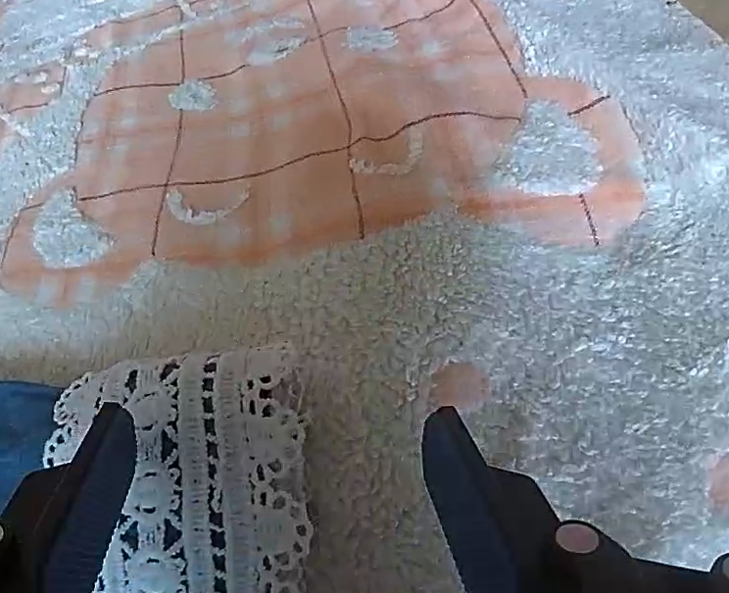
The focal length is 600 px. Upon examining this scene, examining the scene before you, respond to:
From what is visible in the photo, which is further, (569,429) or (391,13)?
(391,13)

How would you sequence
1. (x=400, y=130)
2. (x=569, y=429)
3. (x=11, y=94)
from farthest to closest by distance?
(x=11, y=94), (x=400, y=130), (x=569, y=429)

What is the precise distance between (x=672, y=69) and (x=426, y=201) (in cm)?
11.8

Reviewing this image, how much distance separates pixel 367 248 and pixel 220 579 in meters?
0.108

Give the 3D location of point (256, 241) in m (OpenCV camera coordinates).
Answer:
(-0.036, -0.018, 0.197)

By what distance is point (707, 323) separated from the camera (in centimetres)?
14.9

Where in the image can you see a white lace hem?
(186, 555)

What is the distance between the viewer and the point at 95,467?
91 mm

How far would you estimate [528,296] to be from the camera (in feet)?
0.544

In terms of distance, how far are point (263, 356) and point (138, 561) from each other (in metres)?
0.056

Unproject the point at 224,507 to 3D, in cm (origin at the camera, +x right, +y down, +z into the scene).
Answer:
(-2.9, 4.5, 11.9)

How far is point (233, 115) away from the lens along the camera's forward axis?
241 mm

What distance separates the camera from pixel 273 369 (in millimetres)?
139

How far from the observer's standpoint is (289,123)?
229mm

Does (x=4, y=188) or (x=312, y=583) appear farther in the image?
(x=4, y=188)

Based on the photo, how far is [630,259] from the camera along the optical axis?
0.545 ft

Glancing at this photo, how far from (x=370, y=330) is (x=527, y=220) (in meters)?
0.060

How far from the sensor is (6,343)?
192 mm
